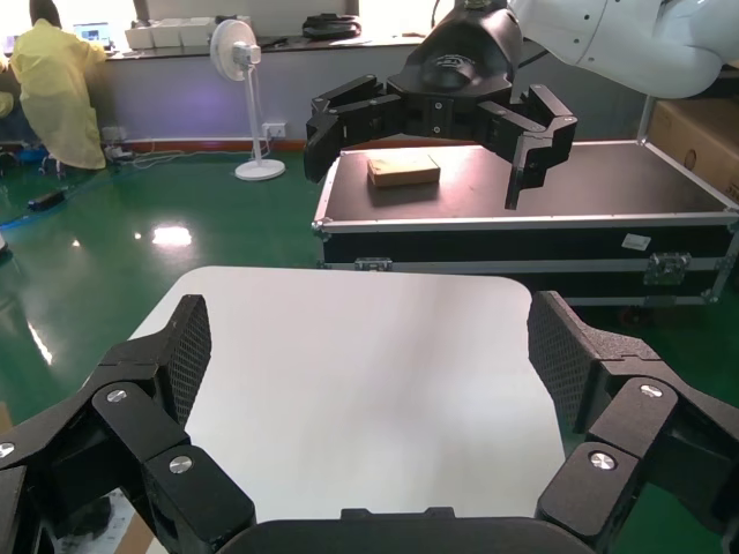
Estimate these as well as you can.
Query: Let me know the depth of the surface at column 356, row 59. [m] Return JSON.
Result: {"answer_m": 3.61}
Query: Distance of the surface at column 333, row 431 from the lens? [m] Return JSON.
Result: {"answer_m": 0.60}
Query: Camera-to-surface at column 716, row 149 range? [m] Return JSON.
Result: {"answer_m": 2.47}
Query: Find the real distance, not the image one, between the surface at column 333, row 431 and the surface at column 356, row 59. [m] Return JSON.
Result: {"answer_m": 3.48}
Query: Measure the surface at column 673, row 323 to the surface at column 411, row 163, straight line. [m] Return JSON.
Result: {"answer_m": 1.44}
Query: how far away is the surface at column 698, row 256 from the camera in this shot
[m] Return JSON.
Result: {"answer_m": 1.80}
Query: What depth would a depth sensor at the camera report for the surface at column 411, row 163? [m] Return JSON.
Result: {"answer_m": 1.98}
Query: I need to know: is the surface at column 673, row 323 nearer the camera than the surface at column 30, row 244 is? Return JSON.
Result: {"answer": true}
